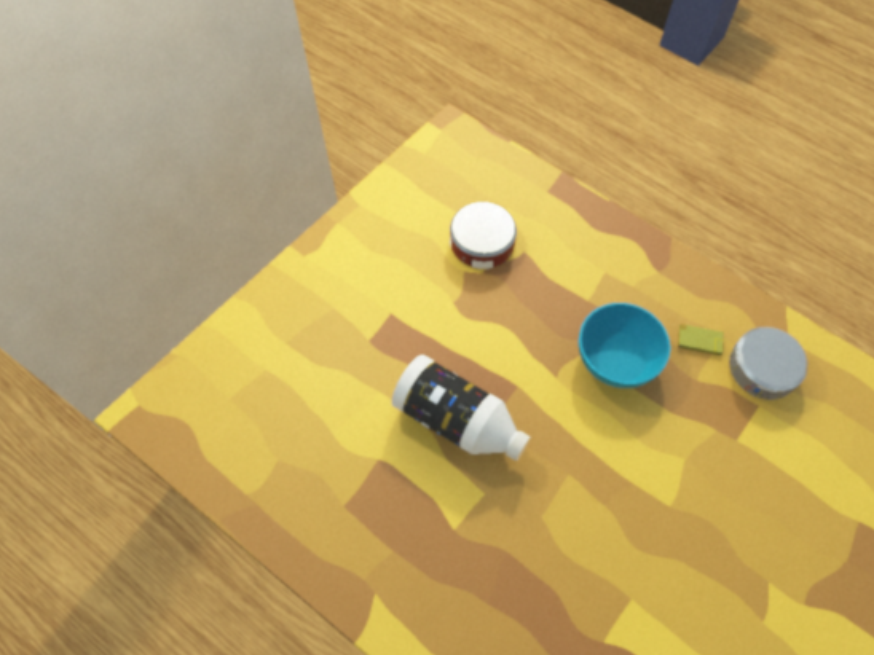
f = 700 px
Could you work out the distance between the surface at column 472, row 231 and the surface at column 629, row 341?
9.4 inches.
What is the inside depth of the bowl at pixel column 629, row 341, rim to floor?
1.4 inches.
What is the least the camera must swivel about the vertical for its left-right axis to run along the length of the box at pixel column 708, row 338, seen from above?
13°.
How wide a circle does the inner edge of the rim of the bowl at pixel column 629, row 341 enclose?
4.0 inches.
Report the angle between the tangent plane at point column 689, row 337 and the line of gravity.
89°.
